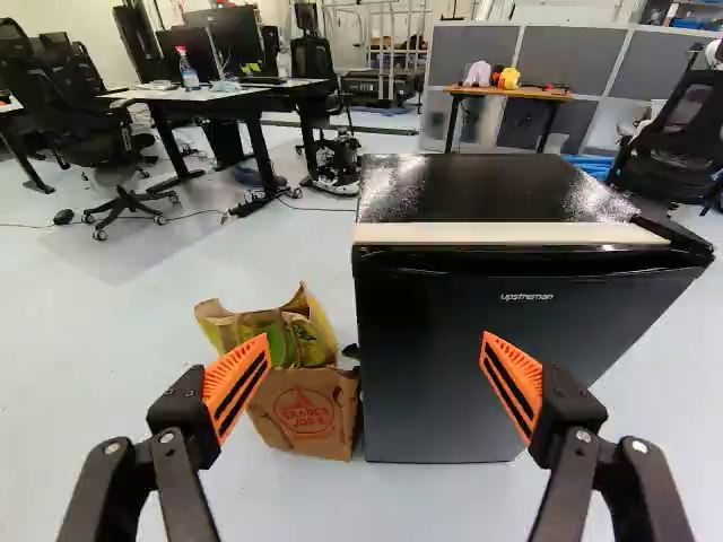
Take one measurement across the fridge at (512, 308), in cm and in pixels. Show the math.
Physical size ≈ 44.0 cm
Edges: (356, 308), (667, 308)
Apparent size = 667 - 356 = 311 px
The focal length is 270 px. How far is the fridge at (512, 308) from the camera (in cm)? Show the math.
Depth = focal length · physical size / apparent size = 270 · 44.0 / 311 = 38.2 cm
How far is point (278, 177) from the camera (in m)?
2.327
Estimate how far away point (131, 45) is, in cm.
311.3
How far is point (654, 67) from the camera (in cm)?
208.0
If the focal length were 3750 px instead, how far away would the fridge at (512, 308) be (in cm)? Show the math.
Depth = focal length · physical size / apparent size = 3750 · 44.0 / 311 = 530.5 cm
